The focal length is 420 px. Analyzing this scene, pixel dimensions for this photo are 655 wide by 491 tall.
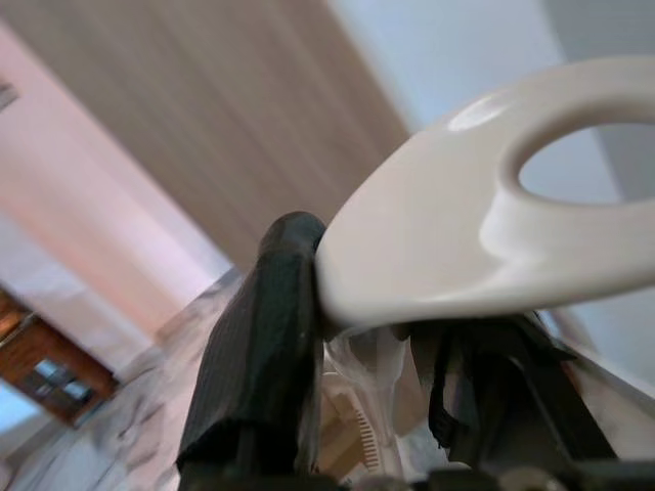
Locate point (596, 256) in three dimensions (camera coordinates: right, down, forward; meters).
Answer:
(0.049, 0.003, 0.075)

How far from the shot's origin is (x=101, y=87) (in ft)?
2.517

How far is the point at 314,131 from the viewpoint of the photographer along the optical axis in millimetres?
849

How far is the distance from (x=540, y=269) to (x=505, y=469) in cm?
4.5

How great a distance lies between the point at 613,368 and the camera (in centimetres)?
82.0

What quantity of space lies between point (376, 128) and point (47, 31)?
63.8 cm

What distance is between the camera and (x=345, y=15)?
2.670 feet

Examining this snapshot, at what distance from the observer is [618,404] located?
874mm

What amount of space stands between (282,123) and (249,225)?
0.724ft

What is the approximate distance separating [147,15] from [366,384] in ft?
2.845

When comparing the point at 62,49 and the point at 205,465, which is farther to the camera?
the point at 62,49

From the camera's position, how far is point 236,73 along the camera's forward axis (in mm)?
797

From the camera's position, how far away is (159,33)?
76.6 cm

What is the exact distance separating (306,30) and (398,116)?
25.3 centimetres

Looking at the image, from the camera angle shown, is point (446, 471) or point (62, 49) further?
point (62, 49)

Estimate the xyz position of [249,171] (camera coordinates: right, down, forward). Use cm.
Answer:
(-15.9, -14.0, 84.1)

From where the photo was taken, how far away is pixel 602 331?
0.765 m

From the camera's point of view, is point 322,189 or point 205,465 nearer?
point 205,465

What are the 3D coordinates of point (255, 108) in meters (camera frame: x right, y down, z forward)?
(-0.143, -0.259, 0.815)

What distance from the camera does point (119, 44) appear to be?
2.501 feet

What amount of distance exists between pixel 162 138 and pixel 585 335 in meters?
0.926
